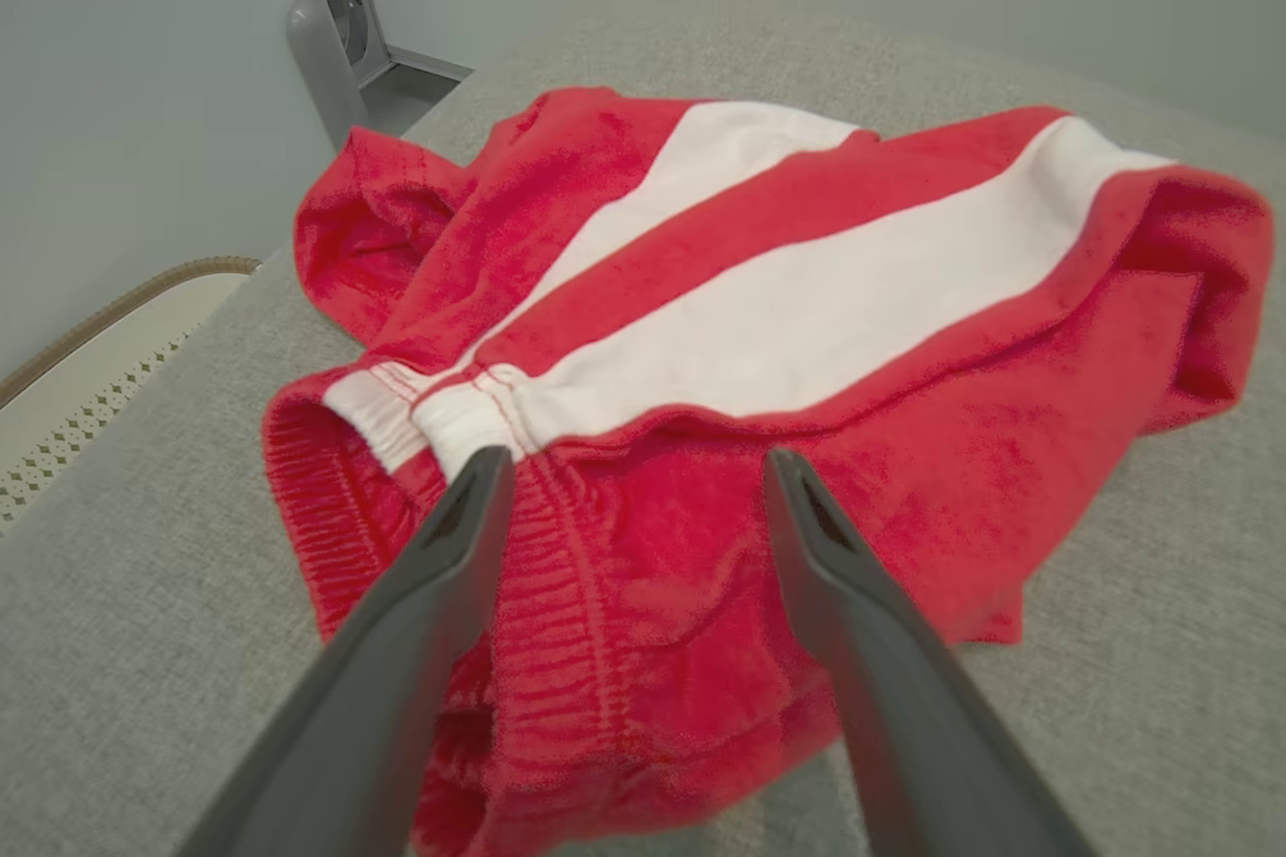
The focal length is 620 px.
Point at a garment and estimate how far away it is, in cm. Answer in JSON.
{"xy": [700, 284], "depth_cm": 14.5}
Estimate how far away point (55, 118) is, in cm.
39.0
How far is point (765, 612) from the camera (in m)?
0.108
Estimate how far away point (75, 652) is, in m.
0.145
